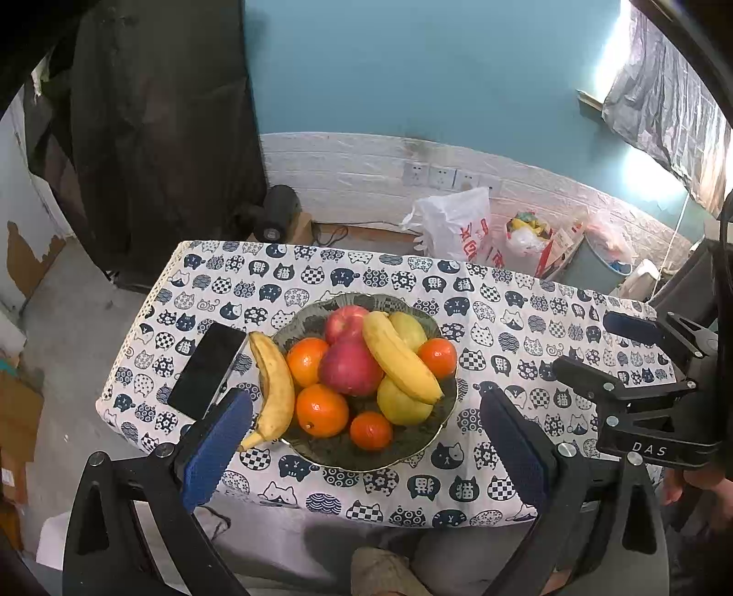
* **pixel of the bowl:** (412,451)
